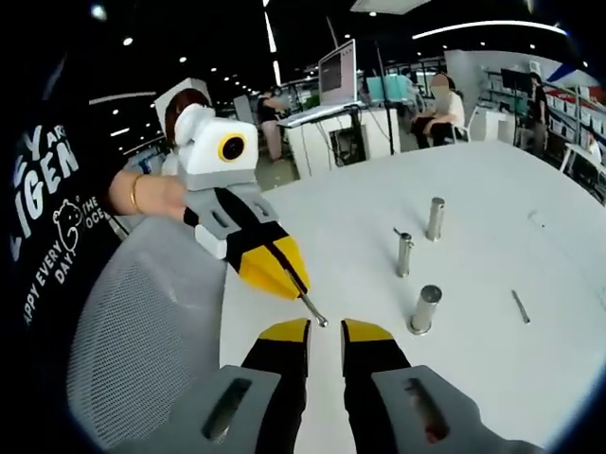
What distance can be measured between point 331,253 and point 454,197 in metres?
0.281

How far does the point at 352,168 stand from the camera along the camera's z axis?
544 millimetres

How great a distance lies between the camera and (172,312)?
203 mm

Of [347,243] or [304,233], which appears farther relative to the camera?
[304,233]

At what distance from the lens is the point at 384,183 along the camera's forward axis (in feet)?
1.439

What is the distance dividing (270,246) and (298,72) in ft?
17.949

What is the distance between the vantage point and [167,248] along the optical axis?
0.249 meters

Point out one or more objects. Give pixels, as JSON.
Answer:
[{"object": "held cotter pin", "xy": [312, 308]}]

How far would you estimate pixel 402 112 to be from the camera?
3.226 m

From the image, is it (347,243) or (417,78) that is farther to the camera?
(417,78)

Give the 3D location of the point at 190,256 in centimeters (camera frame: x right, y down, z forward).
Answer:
(-20.5, 4.2, 28.3)

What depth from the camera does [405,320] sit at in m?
0.187

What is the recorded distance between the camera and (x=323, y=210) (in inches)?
15.77

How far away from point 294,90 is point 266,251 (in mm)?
5448

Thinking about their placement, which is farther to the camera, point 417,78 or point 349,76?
point 417,78

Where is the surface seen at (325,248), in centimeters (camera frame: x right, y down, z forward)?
(1.5, 2.6, 31.2)

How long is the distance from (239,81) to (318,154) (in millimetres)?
3989

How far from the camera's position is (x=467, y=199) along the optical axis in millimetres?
320
